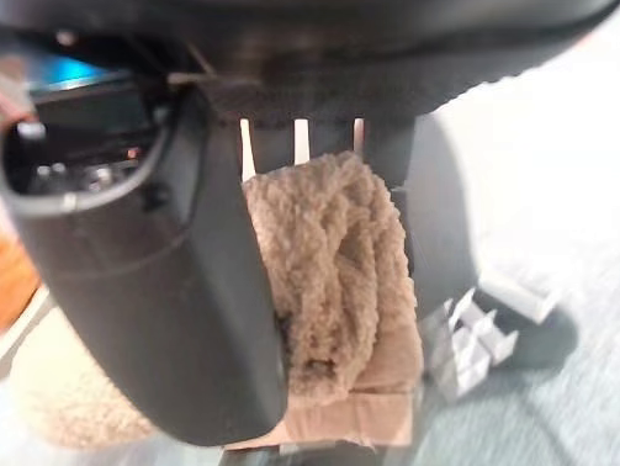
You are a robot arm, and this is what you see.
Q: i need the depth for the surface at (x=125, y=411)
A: 104 millimetres
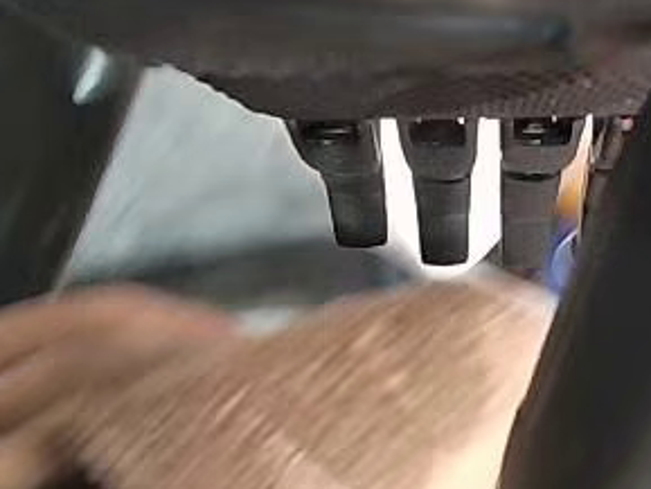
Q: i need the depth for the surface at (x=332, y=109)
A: 96 millimetres
